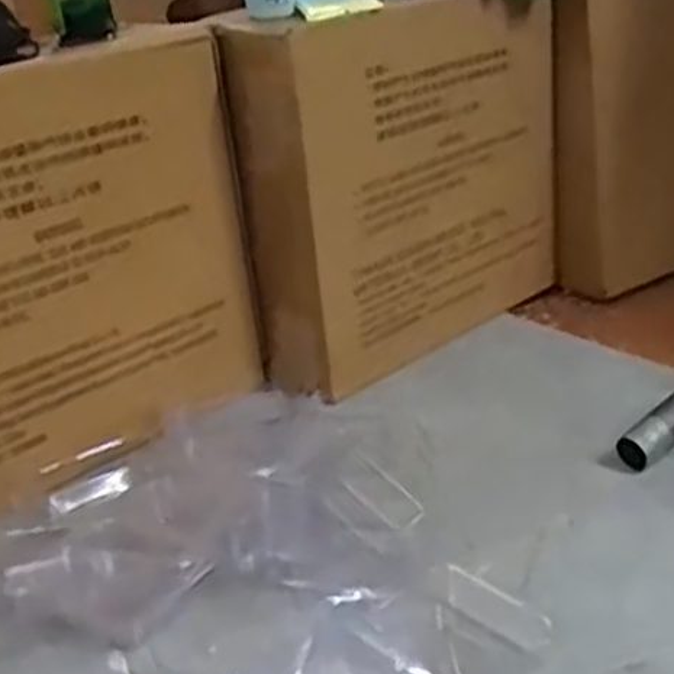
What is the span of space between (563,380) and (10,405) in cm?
39.3

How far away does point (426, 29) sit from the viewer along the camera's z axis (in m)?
0.75

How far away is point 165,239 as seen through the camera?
723 millimetres

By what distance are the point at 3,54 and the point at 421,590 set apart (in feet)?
1.30

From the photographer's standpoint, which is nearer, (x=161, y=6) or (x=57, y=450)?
(x=57, y=450)

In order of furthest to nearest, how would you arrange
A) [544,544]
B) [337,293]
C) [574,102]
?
[574,102]
[337,293]
[544,544]

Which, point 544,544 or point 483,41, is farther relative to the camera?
point 483,41

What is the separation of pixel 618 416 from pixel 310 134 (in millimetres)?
289

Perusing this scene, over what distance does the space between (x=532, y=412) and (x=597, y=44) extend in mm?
320

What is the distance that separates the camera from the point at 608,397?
0.75 m

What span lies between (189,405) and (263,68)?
0.25 metres

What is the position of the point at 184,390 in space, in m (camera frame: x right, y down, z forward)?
(-0.109, 0.038, 0.755)

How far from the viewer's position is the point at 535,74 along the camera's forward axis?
84.2 centimetres

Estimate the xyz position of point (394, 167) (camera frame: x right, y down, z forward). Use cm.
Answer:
(4.3, -12.5, 75.6)

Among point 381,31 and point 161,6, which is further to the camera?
point 161,6

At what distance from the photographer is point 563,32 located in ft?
2.75

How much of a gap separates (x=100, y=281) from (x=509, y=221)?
14.18 inches

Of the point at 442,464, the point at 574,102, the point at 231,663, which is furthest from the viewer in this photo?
the point at 574,102

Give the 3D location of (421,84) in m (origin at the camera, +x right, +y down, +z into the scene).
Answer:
(0.062, -0.187, 0.755)

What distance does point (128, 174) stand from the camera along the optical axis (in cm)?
68.5

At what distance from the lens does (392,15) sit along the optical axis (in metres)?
0.72

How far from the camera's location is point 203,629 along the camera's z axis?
562 millimetres

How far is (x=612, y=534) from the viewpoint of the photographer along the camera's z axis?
596 mm
